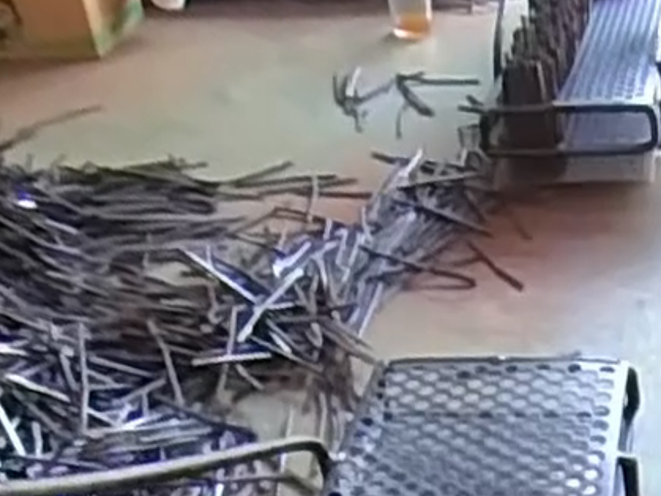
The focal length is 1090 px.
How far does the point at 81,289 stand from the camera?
2.997ft

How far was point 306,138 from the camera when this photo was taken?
1.216 metres

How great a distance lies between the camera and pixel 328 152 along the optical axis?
1.148 m

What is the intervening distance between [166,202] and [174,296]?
184 mm

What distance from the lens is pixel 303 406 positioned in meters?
0.744

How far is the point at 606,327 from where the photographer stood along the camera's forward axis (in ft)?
2.534

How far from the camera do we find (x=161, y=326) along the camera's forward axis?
2.746 ft

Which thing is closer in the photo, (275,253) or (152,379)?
(152,379)

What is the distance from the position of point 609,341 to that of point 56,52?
0.996 metres

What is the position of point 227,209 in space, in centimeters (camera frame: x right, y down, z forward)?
(-9.3, -3.5, 104.2)

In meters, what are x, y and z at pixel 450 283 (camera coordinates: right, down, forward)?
(0.094, 0.028, 0.854)

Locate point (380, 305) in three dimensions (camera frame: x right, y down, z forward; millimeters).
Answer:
(39, 44, 844)

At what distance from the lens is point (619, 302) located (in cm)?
79.9

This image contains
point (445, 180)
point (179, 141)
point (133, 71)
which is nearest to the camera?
point (445, 180)

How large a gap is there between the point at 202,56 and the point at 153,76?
0.070 metres

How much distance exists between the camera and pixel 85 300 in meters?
0.911

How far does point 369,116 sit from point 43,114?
0.401 meters

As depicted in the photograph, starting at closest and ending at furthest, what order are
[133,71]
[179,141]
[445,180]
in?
[445,180], [179,141], [133,71]

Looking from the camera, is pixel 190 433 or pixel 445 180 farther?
pixel 445 180

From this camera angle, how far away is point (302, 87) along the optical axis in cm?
134.6

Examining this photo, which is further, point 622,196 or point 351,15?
point 351,15

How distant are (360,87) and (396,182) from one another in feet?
0.939

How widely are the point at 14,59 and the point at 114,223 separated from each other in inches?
23.49
